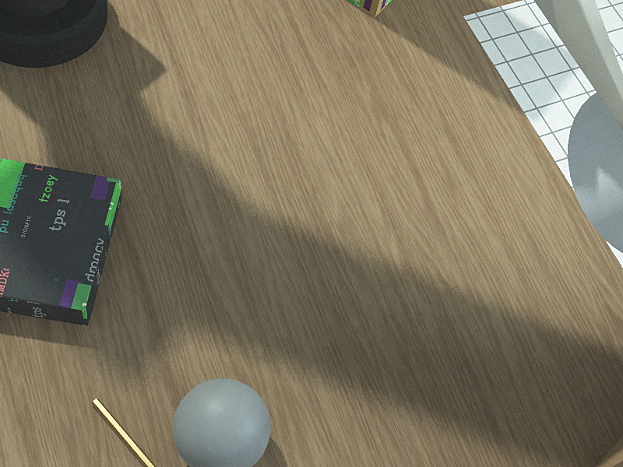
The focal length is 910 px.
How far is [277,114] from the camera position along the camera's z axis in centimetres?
70.3

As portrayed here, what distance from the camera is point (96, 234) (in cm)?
60.5

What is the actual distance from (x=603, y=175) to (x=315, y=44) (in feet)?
1.327

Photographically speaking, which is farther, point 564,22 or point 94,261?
point 94,261

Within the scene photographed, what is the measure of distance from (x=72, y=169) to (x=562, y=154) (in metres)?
0.375

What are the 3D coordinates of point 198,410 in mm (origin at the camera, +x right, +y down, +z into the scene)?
(-65, 103, 530)

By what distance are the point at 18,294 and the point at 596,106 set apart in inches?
14.62

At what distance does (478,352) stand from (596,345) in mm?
87

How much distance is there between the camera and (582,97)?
0.751 meters

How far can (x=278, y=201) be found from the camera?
0.667 metres

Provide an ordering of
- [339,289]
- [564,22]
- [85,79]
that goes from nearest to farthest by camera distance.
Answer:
1. [564,22]
2. [339,289]
3. [85,79]

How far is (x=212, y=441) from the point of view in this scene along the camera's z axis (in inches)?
20.60

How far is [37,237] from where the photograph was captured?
1.963 feet

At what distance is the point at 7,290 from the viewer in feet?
1.898

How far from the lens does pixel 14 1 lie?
2.165ft

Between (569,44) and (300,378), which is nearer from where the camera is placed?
(569,44)

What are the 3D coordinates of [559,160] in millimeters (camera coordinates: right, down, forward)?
(194, -57, 717)
